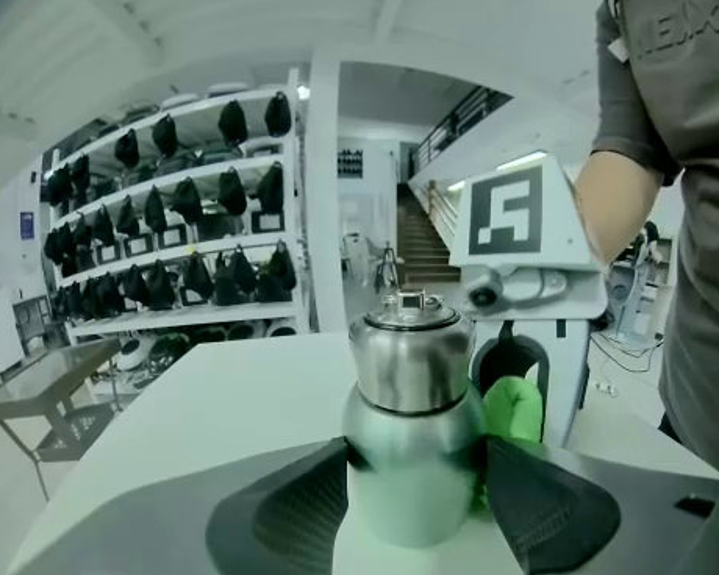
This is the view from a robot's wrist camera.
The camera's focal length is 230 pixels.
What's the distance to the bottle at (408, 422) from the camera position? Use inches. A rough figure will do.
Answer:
The estimated depth of the bottle at (408, 422) from the camera is 3 inches.
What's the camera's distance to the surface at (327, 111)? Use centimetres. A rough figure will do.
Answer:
From the viewpoint of this photo, the surface at (327, 111) is 171 centimetres away.
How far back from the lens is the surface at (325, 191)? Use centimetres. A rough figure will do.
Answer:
In camera coordinates, the surface at (325, 191) has a depth of 181 centimetres.
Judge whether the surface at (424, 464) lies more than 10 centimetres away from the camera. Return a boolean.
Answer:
false
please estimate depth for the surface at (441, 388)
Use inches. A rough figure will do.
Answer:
The surface at (441, 388) is at a depth of 3 inches.
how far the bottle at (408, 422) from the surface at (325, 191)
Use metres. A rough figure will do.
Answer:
Between the bottle at (408, 422) and the surface at (325, 191), the distance is 1.92 metres.
